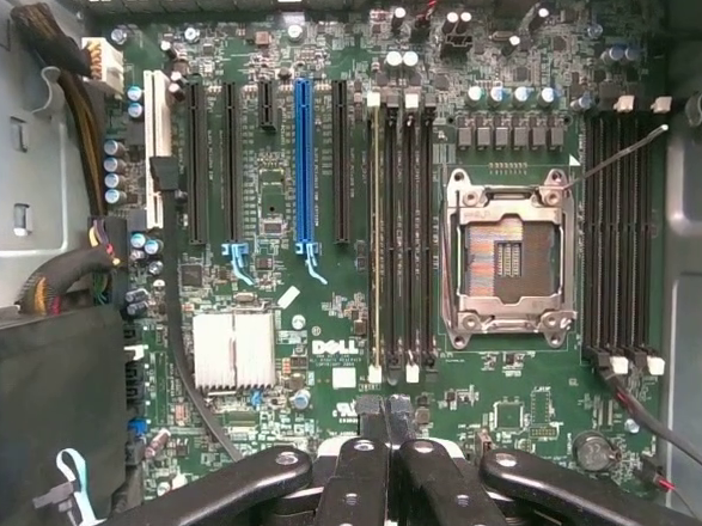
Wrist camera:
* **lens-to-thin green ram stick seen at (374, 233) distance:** 26.9 centimetres
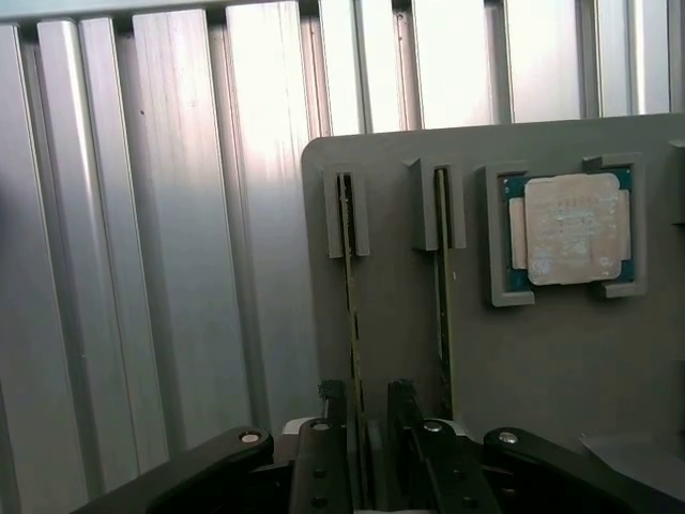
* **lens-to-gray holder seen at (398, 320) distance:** 18.3 centimetres
